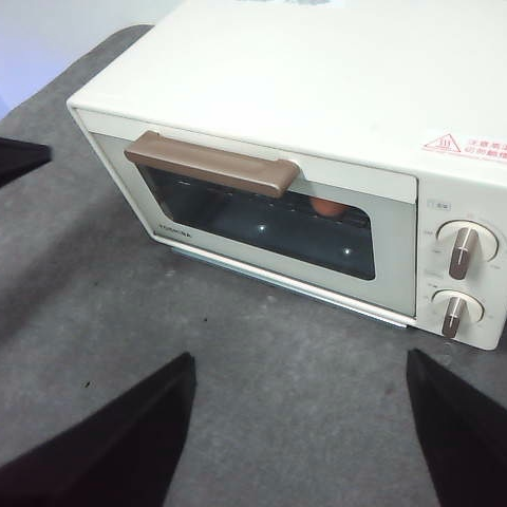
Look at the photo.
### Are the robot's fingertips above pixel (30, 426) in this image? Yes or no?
Yes

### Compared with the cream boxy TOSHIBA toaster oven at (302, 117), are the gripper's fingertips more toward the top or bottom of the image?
Bottom

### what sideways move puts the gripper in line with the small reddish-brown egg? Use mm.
Right: 19 mm

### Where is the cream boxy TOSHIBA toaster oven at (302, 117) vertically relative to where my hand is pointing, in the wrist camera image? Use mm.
Up: 41 mm

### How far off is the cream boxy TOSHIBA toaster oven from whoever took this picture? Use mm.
317 mm

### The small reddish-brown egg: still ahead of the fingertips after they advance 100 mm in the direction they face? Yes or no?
Yes

